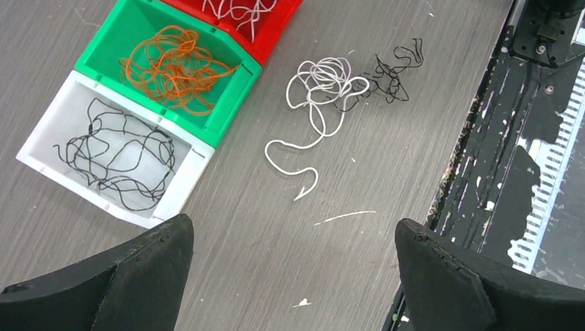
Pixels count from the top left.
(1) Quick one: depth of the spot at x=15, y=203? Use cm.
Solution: 47.8 cm
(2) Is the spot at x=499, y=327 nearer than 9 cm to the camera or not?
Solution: yes
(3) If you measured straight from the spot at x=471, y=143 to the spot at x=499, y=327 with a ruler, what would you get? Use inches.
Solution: 17.4 in
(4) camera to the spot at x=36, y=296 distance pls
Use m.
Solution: 0.064 m
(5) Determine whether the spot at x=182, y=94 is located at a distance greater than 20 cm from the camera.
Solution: yes
